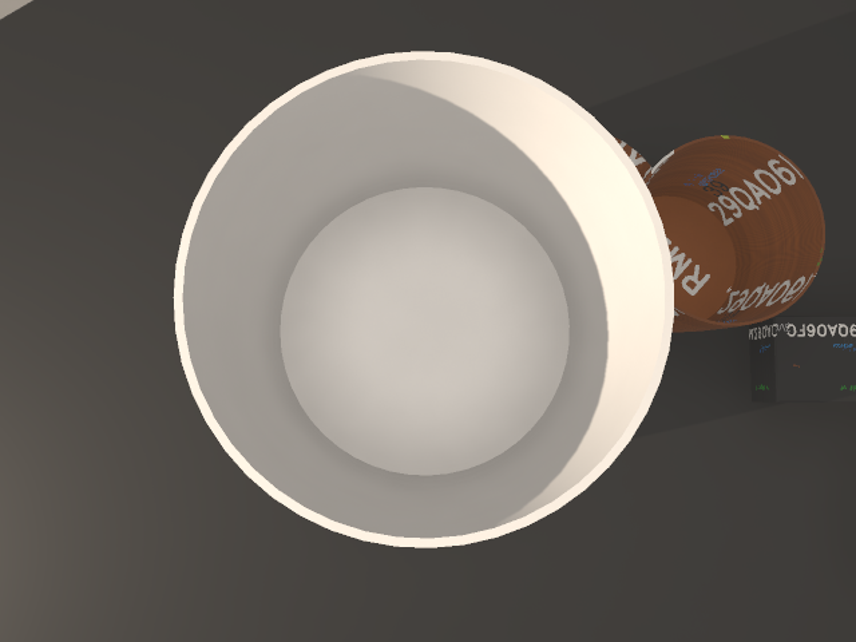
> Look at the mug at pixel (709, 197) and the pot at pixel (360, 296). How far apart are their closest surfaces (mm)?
Around 8 mm.
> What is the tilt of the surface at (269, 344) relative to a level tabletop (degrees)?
Around 86 deg.
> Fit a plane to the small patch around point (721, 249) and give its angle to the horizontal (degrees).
Around 0 deg.
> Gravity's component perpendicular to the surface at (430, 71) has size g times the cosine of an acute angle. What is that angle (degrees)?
Around 90 deg.
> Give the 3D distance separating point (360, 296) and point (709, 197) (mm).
Around 171 mm.
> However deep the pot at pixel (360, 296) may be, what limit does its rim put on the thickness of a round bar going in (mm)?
Around 148 mm.
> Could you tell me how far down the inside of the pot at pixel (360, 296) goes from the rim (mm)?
Around 131 mm.
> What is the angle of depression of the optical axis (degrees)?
Around 84 deg.
